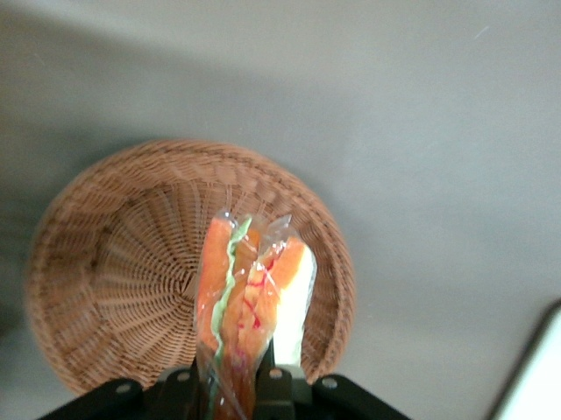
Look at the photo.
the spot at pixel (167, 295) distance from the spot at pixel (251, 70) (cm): 23.4
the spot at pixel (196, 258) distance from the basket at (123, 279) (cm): 7.8
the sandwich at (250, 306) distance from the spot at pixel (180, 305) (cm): 22.9
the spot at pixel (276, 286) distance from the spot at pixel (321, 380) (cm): 5.1
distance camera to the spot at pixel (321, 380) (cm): 11.1
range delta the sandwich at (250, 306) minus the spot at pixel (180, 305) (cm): -20.3
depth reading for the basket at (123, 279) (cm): 33.6
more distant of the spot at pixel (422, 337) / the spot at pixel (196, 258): spot at pixel (422, 337)
